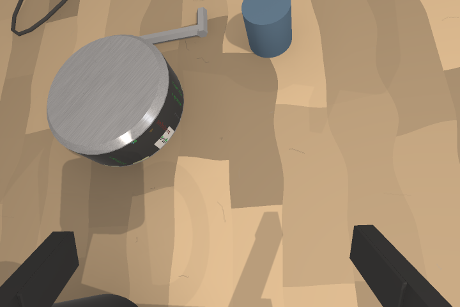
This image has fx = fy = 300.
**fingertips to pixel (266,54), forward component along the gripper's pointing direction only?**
About 12.8 centimetres along the axis.

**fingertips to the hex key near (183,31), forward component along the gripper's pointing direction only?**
About 15.5 centimetres along the axis.

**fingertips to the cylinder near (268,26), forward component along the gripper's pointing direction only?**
About 10.6 centimetres along the axis.

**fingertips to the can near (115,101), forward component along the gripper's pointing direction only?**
About 9.8 centimetres along the axis.

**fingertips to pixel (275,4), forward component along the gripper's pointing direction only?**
About 11.2 centimetres along the axis.

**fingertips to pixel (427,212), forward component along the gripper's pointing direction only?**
About 5.1 centimetres along the axis.

